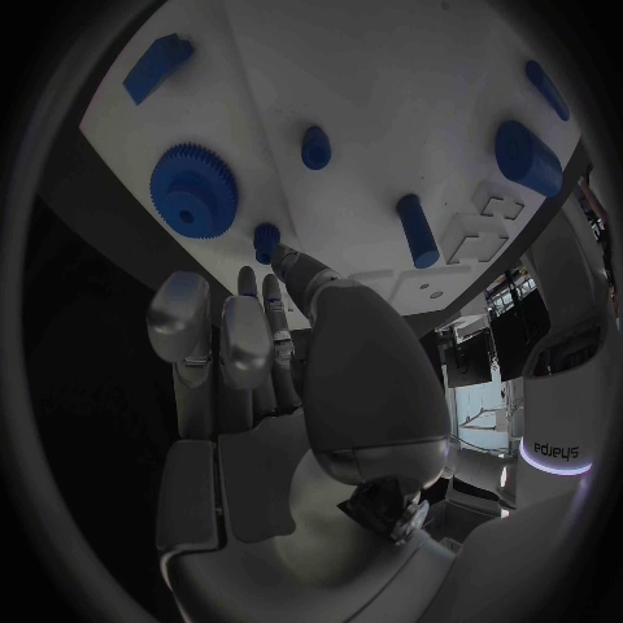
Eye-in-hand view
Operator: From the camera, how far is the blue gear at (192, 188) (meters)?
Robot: 0.078 meters
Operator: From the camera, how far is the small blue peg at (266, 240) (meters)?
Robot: 0.127 meters
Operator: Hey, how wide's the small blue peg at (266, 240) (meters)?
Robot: 0.020 meters
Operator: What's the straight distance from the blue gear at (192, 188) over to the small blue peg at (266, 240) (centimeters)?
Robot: 6.2 centimeters
